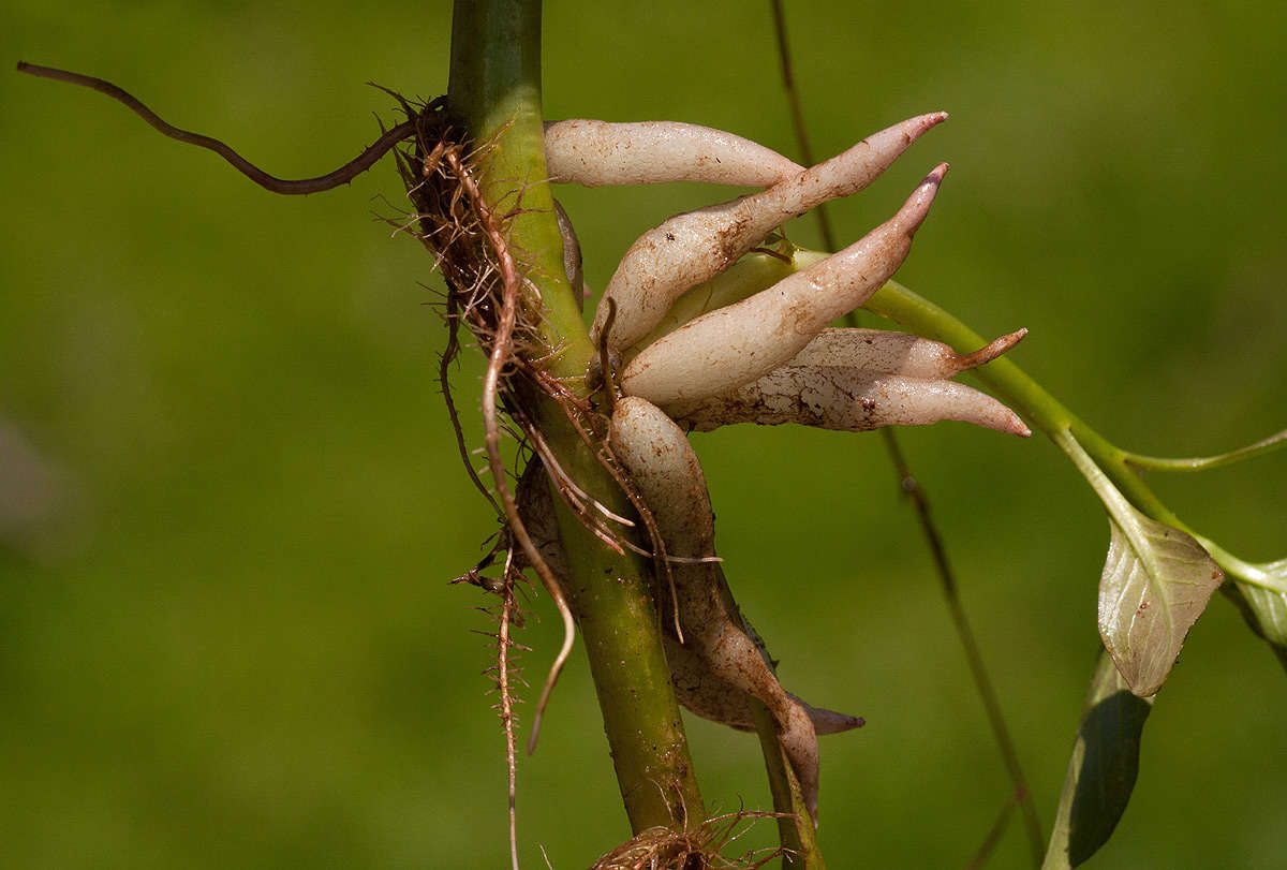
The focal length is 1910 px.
What's the camera's distance to the curved brown root at (226, 149) in meters? Leave out the unit.
Answer:
0.243
Estimate the distance from the camera to the cluster of white roots. (in meters) Leave out the unit.
Answer:
0.231
i need the depth for the green leaf at (1151, 596)
(in meters) Leave out the unit.
Answer:
0.253
Estimate how far from the lens the thin wiry root at (491, 436) is. (in meters) Leave out the unit.
Answer:
0.224
Depth to the white root with brown streaks at (706, 581), please. (in meters) Leave out the unit.
Answer:
0.243
Report the depth value at the spot at (741, 216). (in meters) Leave out the unit.
Answer:
0.237
